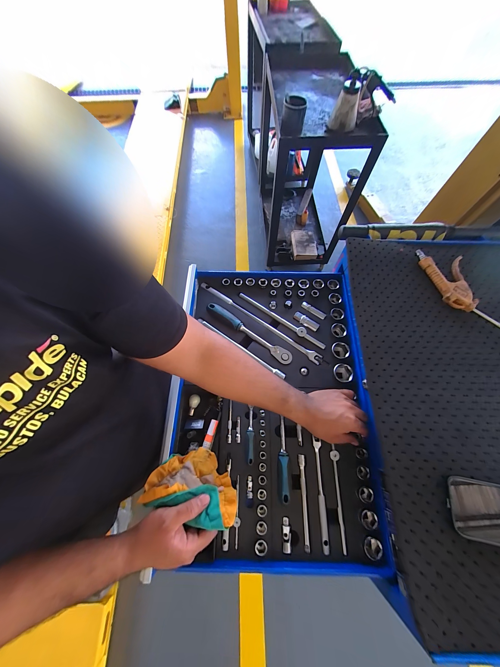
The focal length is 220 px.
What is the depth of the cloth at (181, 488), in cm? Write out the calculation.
Endpoints: (138, 500), (237, 500)
Real size ≈ 16.7 cm
Apparent size = 237 - 138 = 99 px
Depth = focal length × real size / apparent size = 220 × 16.7 / 99 = 37.1 cm
